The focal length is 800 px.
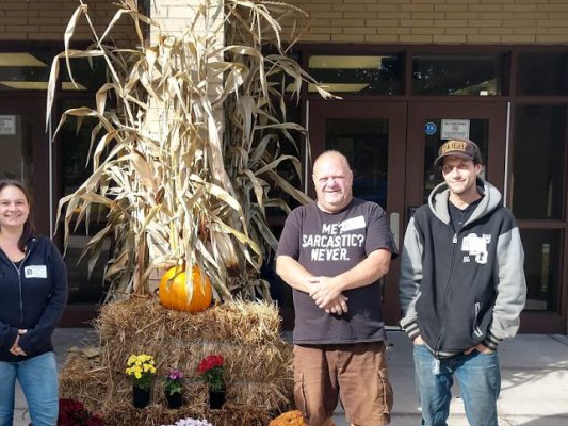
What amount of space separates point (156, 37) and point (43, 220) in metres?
3.75

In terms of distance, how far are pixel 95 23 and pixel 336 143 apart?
2.63 m

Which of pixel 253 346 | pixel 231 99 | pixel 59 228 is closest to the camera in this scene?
pixel 253 346

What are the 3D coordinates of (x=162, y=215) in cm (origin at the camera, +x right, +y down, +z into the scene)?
(-70, 2, 453)

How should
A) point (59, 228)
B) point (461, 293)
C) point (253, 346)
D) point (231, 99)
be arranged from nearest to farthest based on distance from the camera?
point (461, 293) < point (253, 346) < point (231, 99) < point (59, 228)

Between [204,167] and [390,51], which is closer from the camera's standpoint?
[204,167]

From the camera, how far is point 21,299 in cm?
347

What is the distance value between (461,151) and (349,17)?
472 centimetres

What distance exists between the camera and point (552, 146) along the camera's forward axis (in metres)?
8.22

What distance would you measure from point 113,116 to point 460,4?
4.47 meters

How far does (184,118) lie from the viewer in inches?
170

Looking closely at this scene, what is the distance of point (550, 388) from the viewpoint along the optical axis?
611 centimetres

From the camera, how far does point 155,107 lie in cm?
457

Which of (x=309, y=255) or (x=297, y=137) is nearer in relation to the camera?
(x=309, y=255)

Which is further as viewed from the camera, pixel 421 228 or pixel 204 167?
pixel 204 167

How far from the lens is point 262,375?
4.19 m

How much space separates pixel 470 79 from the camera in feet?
26.8

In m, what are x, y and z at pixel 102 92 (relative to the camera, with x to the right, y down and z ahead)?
(-1.07, -0.71, 4.65)

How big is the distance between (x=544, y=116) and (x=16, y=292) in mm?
6183

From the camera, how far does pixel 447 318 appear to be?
3.58 meters

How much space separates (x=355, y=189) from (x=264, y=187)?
2928 mm

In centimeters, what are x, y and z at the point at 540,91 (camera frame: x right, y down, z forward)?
(251, -120, 820)

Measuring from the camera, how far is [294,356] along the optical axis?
3.79 metres
